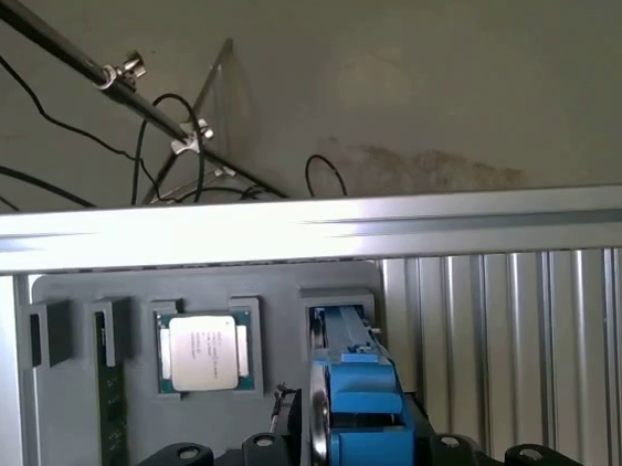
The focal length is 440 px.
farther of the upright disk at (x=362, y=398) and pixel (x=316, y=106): Pixel (x=316, y=106).
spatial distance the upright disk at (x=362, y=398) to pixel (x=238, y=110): 1092 mm.
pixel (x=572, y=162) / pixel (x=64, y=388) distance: 1224 mm.
